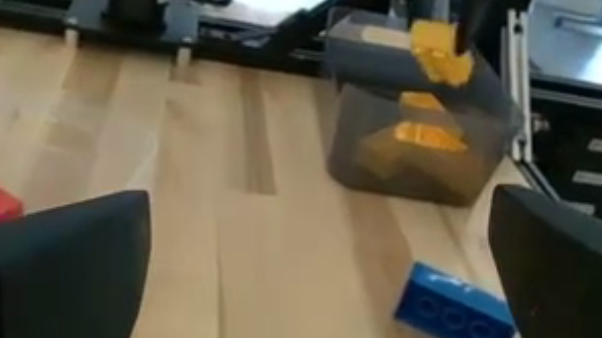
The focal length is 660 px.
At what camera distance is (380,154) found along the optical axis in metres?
0.504

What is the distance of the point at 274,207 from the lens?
0.471 meters

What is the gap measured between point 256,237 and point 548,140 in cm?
44.5

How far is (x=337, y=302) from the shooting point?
407 millimetres

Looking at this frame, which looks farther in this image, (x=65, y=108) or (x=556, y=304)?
(x=65, y=108)

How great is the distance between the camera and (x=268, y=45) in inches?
25.76

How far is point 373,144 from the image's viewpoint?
1.641 ft

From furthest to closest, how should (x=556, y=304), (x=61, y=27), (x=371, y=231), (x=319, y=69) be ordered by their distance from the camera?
(x=319, y=69)
(x=61, y=27)
(x=371, y=231)
(x=556, y=304)

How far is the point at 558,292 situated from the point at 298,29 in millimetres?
584

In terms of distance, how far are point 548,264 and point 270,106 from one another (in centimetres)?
51.5

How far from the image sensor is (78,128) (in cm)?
49.2

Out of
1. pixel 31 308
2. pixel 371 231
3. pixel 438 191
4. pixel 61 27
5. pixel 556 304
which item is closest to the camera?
pixel 31 308

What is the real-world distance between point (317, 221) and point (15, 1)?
0.388m

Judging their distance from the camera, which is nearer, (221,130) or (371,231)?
(371,231)

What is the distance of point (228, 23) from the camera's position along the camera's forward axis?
2.264ft

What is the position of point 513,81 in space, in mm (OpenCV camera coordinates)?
(207, -86, 648)

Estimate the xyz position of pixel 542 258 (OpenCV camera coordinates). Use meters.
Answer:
(0.032, 0.012, 0.092)

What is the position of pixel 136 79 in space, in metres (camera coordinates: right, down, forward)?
(-0.148, -0.080, 0.576)

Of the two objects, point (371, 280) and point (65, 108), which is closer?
point (371, 280)

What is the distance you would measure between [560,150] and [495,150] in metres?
0.289

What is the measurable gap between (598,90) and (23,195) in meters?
0.655

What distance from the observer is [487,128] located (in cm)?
49.6

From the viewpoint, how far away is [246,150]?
0.524 m
